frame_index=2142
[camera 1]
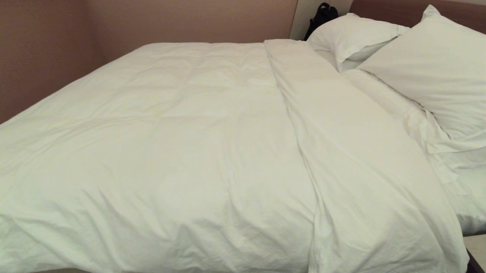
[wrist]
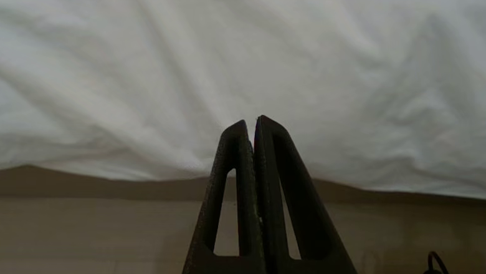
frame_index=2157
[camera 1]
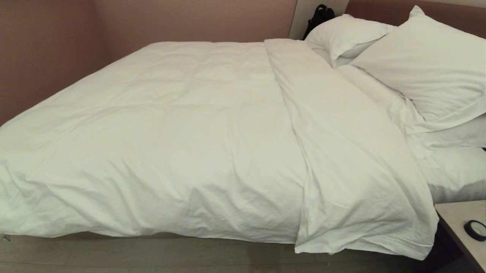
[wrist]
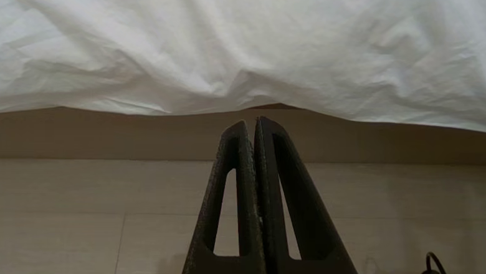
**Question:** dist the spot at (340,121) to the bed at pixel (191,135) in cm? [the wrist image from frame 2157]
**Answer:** Somewhere around 29.4 centimetres.

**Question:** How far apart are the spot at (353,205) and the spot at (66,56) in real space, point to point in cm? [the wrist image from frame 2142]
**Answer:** It comes to 66.7 centimetres.

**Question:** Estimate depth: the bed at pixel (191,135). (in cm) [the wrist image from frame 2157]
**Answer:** Roughly 82.6 centimetres.

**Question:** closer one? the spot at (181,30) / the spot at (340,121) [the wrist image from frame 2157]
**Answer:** Closer: the spot at (181,30)

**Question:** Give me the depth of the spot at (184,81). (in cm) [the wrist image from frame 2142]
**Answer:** The spot at (184,81) sits about 36.7 centimetres away.

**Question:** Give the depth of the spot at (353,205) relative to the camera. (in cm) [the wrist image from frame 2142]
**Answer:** 85.6 centimetres, roughly.

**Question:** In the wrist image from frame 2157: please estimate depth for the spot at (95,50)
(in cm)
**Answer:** Looks like 43.1 centimetres.

